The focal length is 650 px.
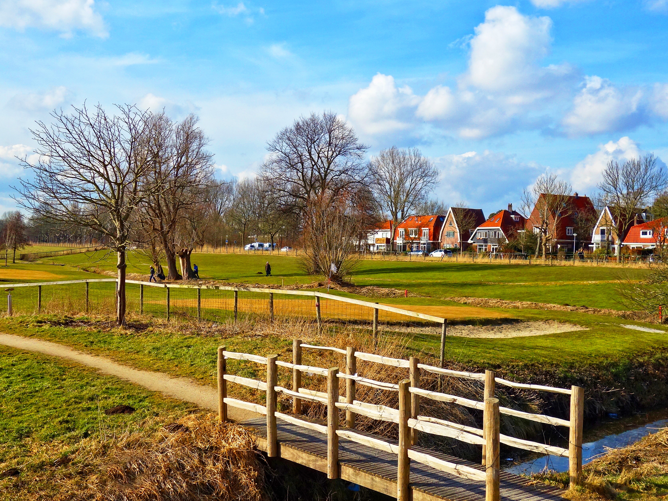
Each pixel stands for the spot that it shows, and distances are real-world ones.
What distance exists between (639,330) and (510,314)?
17.9ft

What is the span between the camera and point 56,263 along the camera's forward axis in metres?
70.5

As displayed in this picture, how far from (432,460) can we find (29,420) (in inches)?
268

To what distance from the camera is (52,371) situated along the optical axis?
44.7 feet

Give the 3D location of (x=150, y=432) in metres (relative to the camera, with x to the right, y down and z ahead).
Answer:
(-2.79, 2.75, 10.00)

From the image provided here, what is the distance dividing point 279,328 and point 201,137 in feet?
104

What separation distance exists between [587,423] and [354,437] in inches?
347

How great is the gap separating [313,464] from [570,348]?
42.6 feet

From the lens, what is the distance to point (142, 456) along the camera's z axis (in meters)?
9.03

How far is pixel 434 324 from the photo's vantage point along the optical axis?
2326cm

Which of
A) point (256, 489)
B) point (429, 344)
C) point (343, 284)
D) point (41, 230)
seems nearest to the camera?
point (256, 489)

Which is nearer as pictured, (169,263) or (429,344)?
(429,344)

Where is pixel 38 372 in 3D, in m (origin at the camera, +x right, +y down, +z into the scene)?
(-6.13, 2.52, 13.56)

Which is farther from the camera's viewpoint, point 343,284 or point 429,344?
point 343,284

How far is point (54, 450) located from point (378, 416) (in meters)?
4.85

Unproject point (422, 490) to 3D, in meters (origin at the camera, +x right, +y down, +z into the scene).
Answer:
(1.02, 2.77, 7.68)

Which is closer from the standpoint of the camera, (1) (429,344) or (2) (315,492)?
(2) (315,492)

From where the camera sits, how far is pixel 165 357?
15.3m

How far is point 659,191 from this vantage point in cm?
7550

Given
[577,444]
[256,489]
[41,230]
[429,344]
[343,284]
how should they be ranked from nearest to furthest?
[577,444], [256,489], [429,344], [41,230], [343,284]

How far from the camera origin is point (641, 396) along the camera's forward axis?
1721 centimetres

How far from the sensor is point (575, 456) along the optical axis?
7.49 m

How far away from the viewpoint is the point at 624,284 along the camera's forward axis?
3382 centimetres
